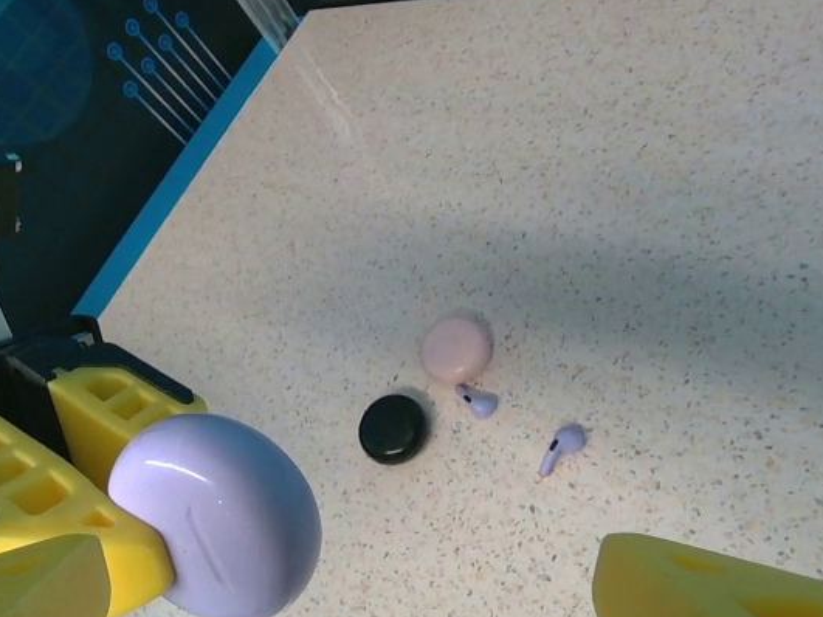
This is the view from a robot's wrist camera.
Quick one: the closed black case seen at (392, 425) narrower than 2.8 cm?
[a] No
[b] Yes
a
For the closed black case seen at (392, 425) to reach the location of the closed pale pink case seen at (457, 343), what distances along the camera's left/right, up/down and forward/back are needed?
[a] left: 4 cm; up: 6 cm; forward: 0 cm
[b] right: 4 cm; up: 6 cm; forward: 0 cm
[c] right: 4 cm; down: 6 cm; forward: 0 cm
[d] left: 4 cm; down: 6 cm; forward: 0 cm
b
